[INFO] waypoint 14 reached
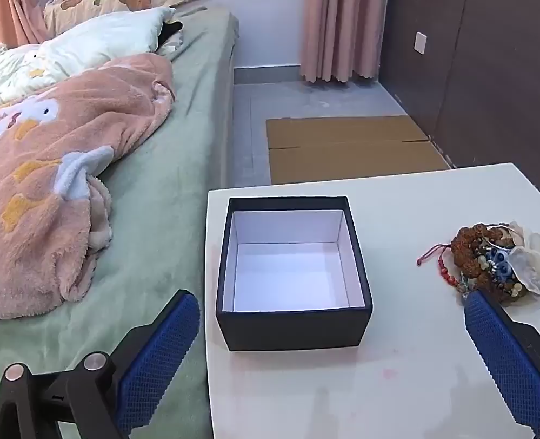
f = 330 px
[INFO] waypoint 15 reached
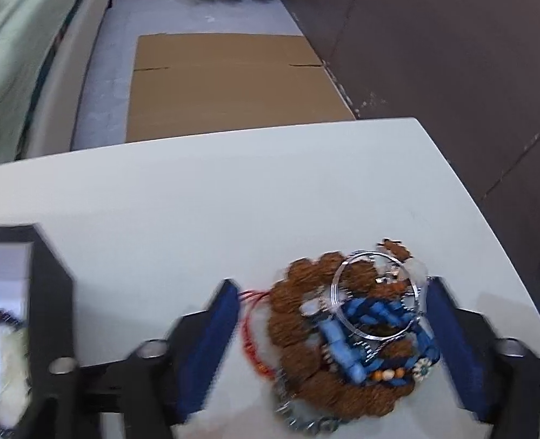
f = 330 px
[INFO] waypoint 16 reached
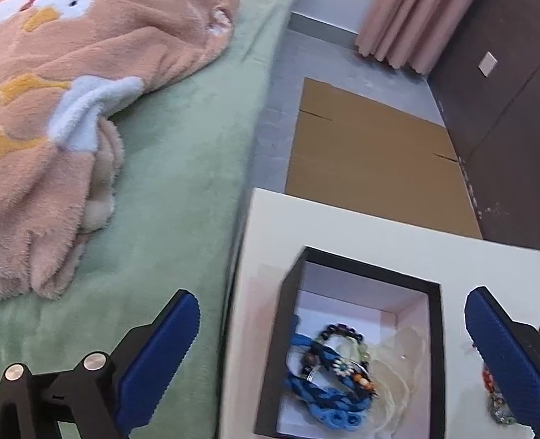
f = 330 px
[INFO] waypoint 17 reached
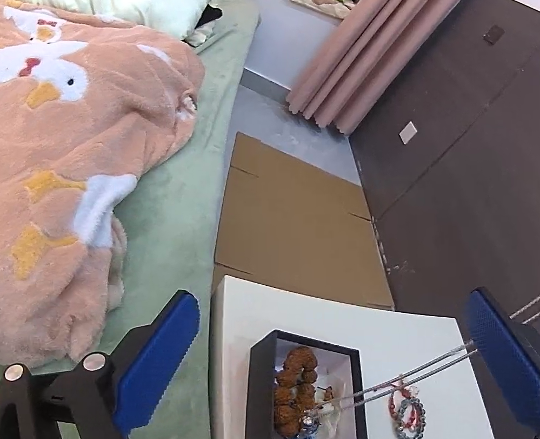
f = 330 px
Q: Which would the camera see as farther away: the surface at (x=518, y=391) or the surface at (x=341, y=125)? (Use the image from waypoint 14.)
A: surface at (x=341, y=125)
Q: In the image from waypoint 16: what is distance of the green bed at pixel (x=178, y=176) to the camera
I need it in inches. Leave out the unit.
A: 11.6
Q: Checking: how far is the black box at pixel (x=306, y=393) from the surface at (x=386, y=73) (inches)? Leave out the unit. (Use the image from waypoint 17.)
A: 64.2
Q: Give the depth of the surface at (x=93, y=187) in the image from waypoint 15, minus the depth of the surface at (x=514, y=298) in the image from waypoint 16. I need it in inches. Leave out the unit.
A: -3.4
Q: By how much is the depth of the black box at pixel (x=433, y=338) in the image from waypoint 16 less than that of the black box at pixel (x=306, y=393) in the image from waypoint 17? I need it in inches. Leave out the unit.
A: 4.8
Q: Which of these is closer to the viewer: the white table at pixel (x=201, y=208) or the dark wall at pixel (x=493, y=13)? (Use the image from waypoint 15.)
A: white table
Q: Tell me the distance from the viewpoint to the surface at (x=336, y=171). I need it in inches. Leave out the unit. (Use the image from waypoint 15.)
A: 9.8
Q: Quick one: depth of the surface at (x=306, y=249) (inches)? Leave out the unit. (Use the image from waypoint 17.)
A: 46.3
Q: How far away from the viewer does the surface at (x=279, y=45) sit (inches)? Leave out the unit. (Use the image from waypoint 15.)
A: 46.1
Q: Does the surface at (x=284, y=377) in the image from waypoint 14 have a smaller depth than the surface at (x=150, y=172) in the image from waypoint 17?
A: Yes
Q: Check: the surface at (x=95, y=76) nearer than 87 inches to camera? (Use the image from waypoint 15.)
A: Yes
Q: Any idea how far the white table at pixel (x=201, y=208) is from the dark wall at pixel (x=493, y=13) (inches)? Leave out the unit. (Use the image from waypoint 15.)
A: 26.8
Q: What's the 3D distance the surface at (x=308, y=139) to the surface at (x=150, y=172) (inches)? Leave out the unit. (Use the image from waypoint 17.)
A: 53.3
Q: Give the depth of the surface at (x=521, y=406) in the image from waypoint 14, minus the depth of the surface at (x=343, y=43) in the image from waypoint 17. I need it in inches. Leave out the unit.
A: -52.4
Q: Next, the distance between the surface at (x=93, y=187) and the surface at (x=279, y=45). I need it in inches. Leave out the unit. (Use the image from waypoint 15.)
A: 46.2
